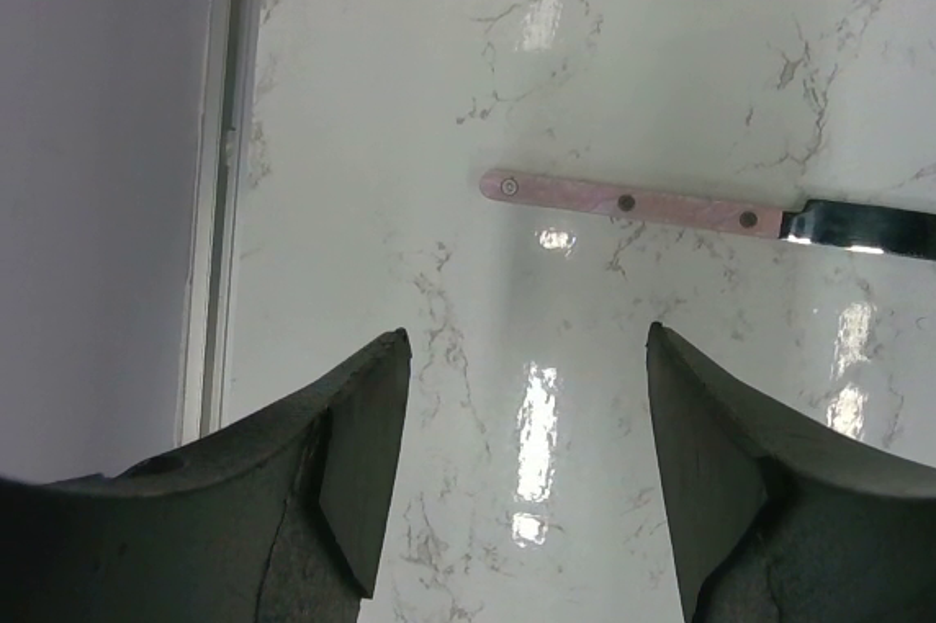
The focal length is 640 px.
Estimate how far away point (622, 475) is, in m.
0.26
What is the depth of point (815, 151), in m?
0.24
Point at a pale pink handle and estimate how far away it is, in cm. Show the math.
Location: (503, 185)
Edge pixels: (482, 182), (780, 224)
Apparent size = √((780 − 482)² + (224 − 182)²) = 301 px
Real size ≈ 11.6 cm
Distance = focal length × real size ÷ apparent size = 640 × 11.6 ÷ 301 = 24.7 cm
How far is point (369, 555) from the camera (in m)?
0.11
